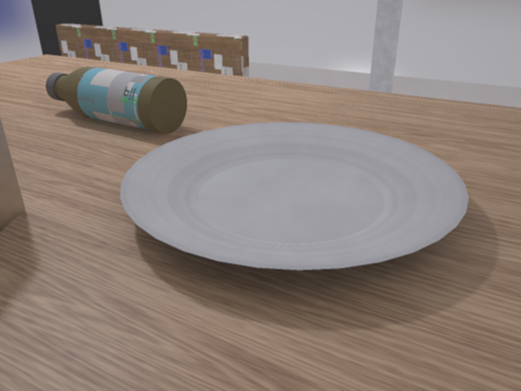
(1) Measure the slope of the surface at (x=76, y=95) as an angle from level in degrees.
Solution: 83
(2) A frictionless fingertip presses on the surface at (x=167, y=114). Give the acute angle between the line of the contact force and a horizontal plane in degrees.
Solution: 0
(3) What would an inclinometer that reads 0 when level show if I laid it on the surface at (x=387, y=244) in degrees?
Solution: 20
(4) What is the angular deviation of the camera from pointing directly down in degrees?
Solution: 63
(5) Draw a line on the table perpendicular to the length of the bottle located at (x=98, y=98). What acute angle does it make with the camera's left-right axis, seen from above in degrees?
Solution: 58
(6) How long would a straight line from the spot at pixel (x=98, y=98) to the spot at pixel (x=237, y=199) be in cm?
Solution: 22
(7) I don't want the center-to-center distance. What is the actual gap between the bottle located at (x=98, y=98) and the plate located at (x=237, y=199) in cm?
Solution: 6
